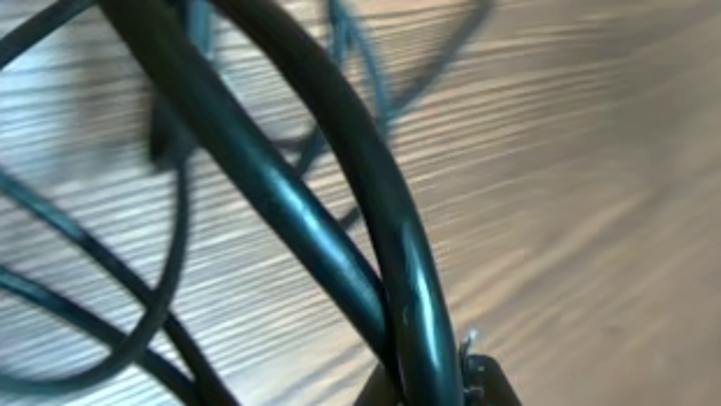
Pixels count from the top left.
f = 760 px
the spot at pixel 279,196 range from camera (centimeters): 7.7
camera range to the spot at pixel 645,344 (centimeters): 39.0
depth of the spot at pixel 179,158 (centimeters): 25.0
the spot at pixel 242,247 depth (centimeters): 26.9
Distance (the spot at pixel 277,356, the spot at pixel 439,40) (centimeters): 13.4
